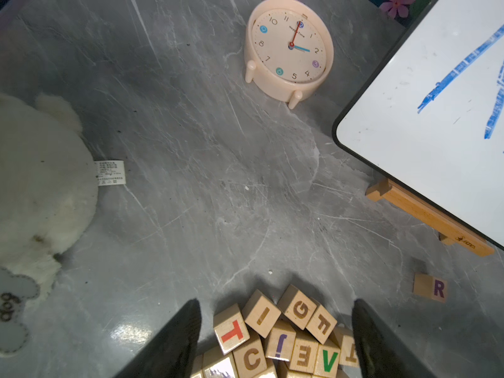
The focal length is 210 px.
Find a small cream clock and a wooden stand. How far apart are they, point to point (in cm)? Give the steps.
Small cream clock: at (288, 51), depth ~ 28.5 cm
Wooden stand: at (454, 232), depth ~ 29.1 cm
Offset in the image plane ~ 32.5 cm
Depth offset = 29.1 - 28.5 = 0.6 cm
Distance = sqrt(offset in the image plane**2 + depth offset**2) = sqrt(32.5**2 + 0.6**2) = 32.5 cm
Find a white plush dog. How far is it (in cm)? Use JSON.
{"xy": [41, 166], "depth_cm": 14.9}
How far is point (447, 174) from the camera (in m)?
0.26
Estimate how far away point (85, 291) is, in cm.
21.0
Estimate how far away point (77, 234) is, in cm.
20.7
